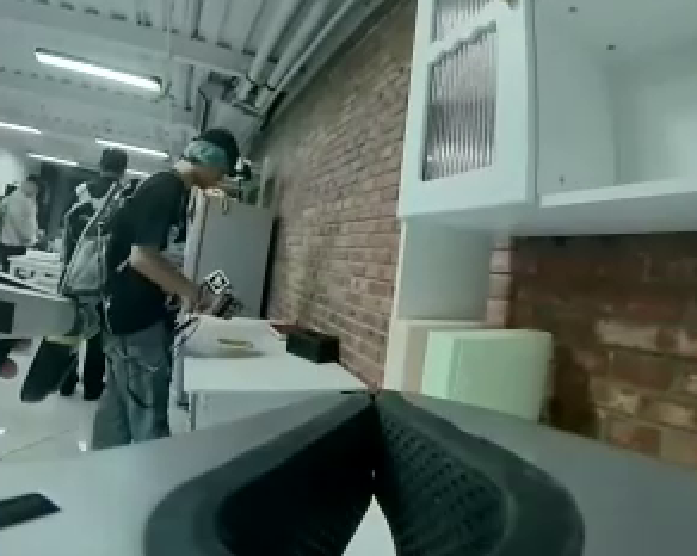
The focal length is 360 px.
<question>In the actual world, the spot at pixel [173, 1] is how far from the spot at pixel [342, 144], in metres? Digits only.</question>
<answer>1.879</answer>
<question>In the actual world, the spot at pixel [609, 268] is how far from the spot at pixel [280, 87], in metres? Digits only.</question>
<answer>2.695</answer>
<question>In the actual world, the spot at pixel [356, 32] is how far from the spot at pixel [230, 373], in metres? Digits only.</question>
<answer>1.879</answer>
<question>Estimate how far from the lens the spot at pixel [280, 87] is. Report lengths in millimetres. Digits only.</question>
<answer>2573</answer>
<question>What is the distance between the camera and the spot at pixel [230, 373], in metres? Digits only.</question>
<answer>1.245</answer>
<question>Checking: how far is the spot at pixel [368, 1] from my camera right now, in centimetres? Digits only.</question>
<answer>161.5</answer>
